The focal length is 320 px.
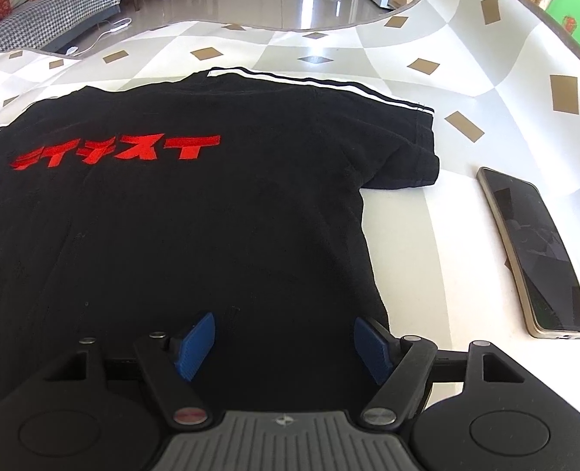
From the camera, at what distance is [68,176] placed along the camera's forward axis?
0.717ft

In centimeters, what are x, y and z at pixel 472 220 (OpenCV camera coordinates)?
(14.0, -1.2, 21.9)

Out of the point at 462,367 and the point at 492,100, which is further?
the point at 492,100

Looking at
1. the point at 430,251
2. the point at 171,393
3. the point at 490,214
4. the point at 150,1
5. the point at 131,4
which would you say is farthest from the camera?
the point at 150,1

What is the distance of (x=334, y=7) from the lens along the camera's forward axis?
1.907m

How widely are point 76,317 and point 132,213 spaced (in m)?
0.079

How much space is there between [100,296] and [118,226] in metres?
0.051

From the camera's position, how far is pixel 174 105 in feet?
0.917

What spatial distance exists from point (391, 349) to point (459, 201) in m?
0.183

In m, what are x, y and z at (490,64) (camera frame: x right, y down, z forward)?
(0.307, -0.264, 0.370)

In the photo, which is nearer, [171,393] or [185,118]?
[171,393]

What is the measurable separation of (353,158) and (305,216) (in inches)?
2.75

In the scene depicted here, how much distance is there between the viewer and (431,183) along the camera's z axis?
230mm

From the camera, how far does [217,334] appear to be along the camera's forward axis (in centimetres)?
15.1

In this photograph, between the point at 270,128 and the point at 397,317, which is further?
the point at 270,128

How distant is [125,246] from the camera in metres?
0.177

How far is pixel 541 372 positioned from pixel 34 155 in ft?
1.480

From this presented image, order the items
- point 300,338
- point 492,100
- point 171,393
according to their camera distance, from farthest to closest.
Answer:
1. point 492,100
2. point 300,338
3. point 171,393

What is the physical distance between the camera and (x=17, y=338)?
0.428ft

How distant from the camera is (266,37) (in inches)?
21.38

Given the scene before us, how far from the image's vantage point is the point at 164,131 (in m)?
0.254

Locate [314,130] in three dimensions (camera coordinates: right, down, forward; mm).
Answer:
(20, -87, 256)

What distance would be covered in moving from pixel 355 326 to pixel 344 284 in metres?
0.034
